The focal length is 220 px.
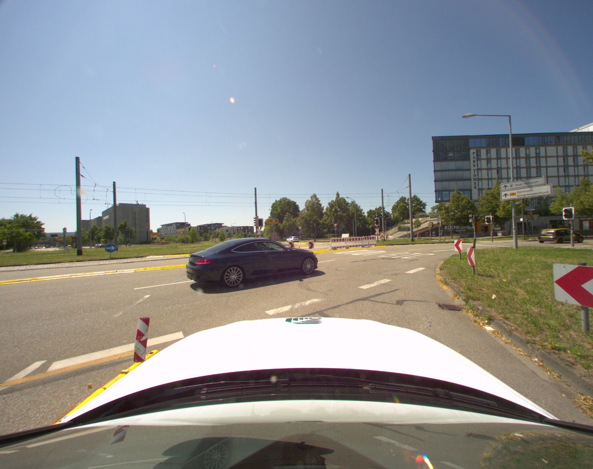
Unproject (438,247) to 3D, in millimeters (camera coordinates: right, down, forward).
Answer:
(12186, 1257, 19567)

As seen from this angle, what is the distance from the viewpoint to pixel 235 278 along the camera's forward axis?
6529 mm

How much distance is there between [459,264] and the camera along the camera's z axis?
27.2 ft

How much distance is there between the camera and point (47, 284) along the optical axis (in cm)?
747

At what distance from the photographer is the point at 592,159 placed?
17.1 metres

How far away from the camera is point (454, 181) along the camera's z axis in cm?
6440

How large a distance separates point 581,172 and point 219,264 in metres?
104

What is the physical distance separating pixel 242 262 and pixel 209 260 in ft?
3.18

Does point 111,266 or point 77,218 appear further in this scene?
point 77,218

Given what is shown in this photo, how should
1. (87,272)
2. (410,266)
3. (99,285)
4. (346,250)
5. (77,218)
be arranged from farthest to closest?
(77,218) → (346,250) → (87,272) → (410,266) → (99,285)

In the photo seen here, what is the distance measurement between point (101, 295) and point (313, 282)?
5723 mm

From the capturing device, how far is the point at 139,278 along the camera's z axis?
26.4 ft

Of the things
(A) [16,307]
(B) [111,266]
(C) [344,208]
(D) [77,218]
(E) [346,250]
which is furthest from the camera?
(C) [344,208]

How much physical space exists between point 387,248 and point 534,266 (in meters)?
12.3

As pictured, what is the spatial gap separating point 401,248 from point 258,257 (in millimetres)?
16633

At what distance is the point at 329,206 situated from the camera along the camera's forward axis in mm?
57245

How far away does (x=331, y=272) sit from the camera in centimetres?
846

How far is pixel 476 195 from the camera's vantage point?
6403cm

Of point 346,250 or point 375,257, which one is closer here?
point 375,257

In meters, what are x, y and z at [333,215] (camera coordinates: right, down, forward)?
(8.27, -4.44, 56.07)

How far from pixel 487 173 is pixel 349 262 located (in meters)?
76.4

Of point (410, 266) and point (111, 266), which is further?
point (111, 266)

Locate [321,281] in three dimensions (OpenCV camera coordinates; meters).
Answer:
(0.63, 1.47, 6.87)
